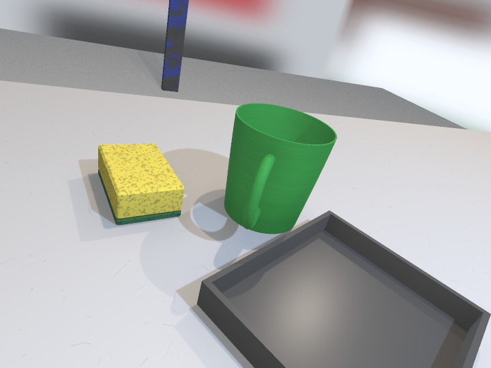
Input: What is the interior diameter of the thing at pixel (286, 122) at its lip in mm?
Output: Roughly 90 millimeters
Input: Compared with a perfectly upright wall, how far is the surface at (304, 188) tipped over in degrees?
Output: Roughly 5°
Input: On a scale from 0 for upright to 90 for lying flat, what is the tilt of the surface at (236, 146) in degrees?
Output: Roughly 4°
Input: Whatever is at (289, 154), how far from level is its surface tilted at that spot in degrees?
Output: Roughly 87°
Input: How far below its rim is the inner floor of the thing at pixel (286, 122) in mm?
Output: Roughly 96 millimeters
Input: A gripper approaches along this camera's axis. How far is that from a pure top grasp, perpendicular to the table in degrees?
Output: Roughly 60°
